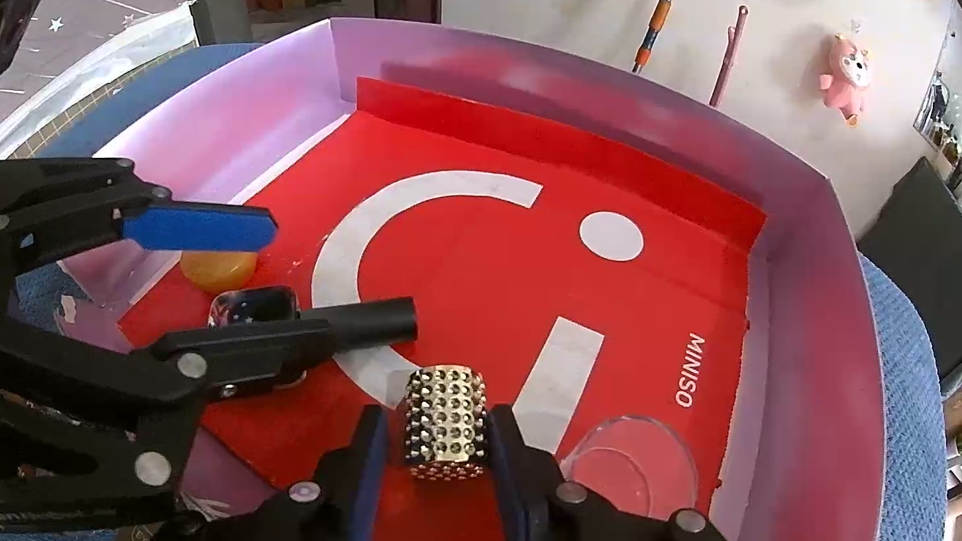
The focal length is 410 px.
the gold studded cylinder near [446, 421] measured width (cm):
2
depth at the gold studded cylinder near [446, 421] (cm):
11
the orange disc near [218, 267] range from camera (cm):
16
